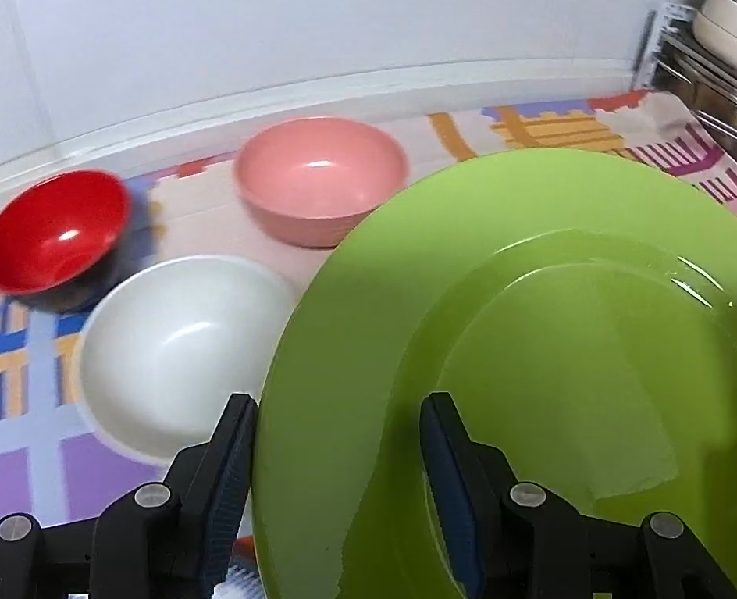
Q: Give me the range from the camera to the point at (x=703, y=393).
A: 0.136 m
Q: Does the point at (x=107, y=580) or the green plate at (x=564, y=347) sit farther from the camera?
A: The green plate at (x=564, y=347)
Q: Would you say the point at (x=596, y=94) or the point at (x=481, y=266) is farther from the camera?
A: The point at (x=596, y=94)
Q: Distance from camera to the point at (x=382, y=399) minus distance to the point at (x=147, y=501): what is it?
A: 0.048 m
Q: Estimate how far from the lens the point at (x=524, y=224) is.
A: 0.154 m
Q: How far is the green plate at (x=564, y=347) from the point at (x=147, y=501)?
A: 0.126 m
